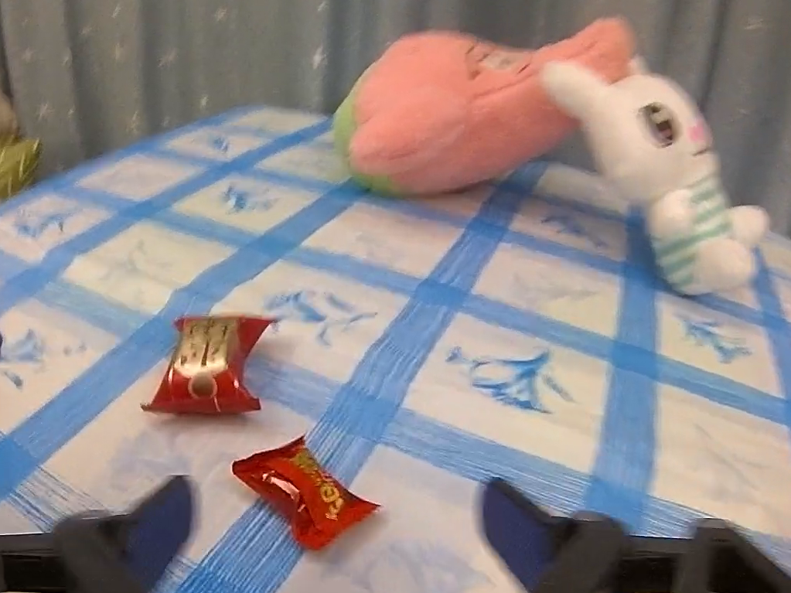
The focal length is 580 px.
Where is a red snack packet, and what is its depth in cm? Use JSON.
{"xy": [288, 477], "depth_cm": 20.2}
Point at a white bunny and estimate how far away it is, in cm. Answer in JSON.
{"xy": [649, 139], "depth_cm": 30.4}
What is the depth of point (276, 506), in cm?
20.9
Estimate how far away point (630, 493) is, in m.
0.22
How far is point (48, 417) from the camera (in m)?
0.24
